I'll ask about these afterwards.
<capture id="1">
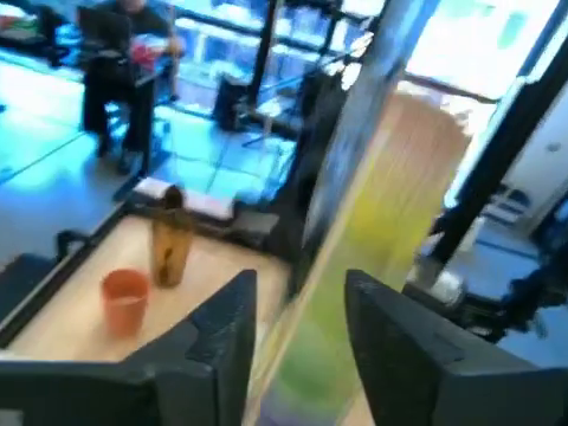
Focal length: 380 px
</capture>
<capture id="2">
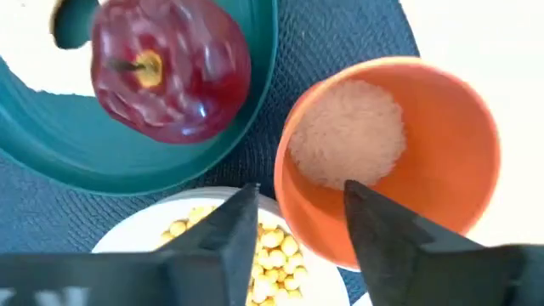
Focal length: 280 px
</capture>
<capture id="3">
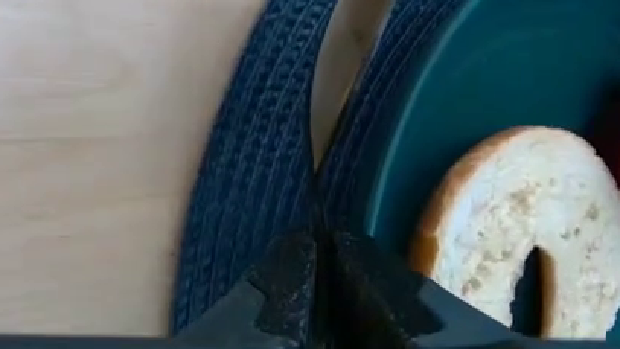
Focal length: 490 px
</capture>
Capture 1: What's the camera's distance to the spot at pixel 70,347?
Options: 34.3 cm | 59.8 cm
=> 59.8 cm
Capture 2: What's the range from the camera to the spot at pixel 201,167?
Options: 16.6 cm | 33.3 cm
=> 16.6 cm
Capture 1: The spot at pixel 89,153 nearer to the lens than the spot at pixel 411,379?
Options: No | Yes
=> No
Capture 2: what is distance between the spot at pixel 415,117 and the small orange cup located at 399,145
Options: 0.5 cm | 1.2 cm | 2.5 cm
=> 2.5 cm
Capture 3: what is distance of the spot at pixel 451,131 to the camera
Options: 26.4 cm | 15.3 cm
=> 15.3 cm
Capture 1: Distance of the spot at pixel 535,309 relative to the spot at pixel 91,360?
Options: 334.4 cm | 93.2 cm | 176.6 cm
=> 93.2 cm
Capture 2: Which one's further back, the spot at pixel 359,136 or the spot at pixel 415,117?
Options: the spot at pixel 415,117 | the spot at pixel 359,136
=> the spot at pixel 359,136
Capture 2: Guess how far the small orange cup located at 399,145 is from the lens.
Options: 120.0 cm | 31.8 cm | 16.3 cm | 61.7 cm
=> 16.3 cm
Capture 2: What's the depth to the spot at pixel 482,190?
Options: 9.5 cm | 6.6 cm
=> 9.5 cm
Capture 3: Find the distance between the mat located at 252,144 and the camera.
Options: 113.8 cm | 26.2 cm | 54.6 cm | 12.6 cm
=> 12.6 cm
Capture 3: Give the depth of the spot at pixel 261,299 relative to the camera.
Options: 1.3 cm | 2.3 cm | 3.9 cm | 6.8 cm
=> 6.8 cm
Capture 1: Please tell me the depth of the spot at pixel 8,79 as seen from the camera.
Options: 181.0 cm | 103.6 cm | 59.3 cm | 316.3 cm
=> 316.3 cm
